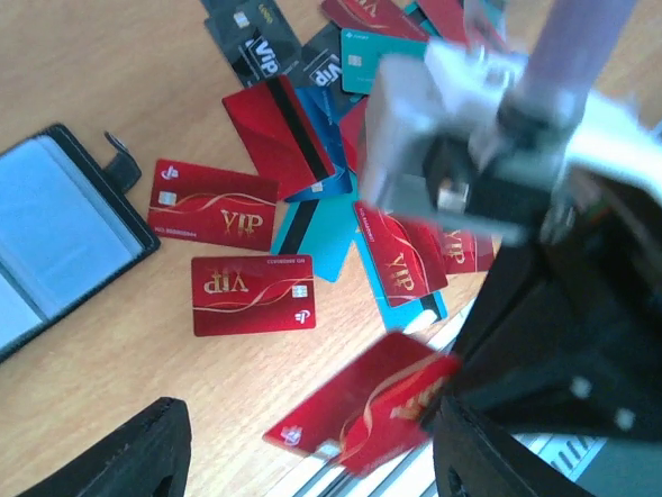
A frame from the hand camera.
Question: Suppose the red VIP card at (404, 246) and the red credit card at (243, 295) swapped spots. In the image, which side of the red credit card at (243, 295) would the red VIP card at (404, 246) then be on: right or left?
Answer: left

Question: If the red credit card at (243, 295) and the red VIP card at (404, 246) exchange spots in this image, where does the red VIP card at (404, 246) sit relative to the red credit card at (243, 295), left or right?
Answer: left

